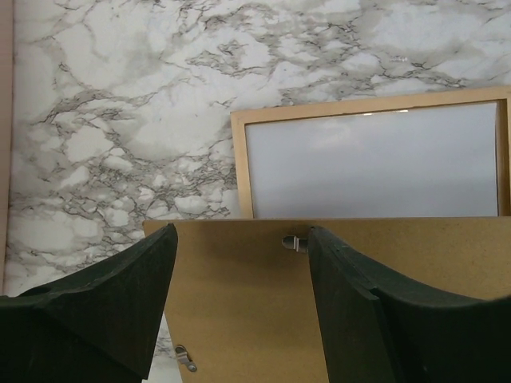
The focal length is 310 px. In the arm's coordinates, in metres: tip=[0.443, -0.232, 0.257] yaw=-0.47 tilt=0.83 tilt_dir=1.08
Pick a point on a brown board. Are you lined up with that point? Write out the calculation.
Brown board: pixel (240, 309)
Where the gripper would land if lowered straight down: (245, 227)
Error right in the picture ≈ -0.003 m
Error up in the picture ≈ -0.051 m
Picture right, in the arm's axes = (cos(yaw), sin(yaw)) = (cos(-0.47), sin(-0.47)) = (0.892, -0.453)
Picture up, in the arm's axes = (-sin(yaw), cos(yaw)) = (0.453, 0.892)
Move = error right · picture right + error up · picture up = -0.003 · (0.892, -0.453) + (-0.051) · (0.453, 0.892) = (-0.026, -0.044) m
Target = tip + move = (0.443, -0.232) + (-0.026, -0.044) = (0.417, -0.276) m
Distance to move = √((-0.026)² + (-0.044)²) = 0.051 m
Lined up (within 0.02 m)? 0.051 ≥ 0.02, so no
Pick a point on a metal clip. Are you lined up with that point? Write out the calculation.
Metal clip: pixel (181, 354)
Where the gripper would land if lowered straight down: (245, 227)
Error right in the picture ≈ -0.044 m
Error up in the picture ≈ -0.090 m
Picture right, in the arm's axes = (cos(yaw), sin(yaw)) = (cos(-0.47), sin(-0.47)) = (0.892, -0.453)
Picture up, in the arm's axes = (-sin(yaw), cos(yaw)) = (0.453, 0.892)
Move = error right · picture right + error up · picture up = -0.044 · (0.892, -0.453) + (-0.090) · (0.453, 0.892) = (-0.080, -0.060) m
Target = tip + move = (0.443, -0.232) + (-0.080, -0.060) = (0.363, -0.292) m
Distance to move = √((-0.080)² + (-0.060)²) = 0.100 m
Lined up (within 0.02 m)? 0.100 ≥ 0.02, so no
